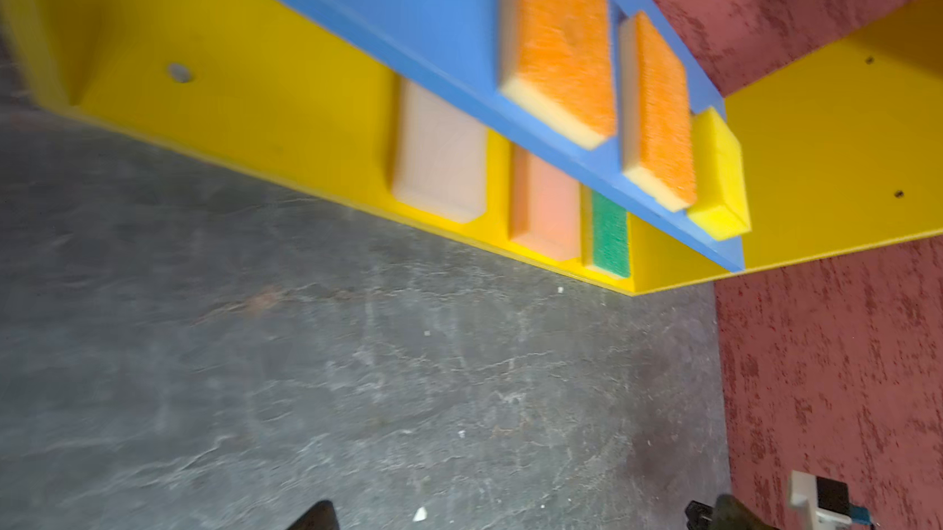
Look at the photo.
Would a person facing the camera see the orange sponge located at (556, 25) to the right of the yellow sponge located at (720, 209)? yes
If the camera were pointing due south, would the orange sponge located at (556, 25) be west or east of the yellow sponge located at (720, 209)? east
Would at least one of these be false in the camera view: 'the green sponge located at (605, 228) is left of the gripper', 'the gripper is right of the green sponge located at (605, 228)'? yes
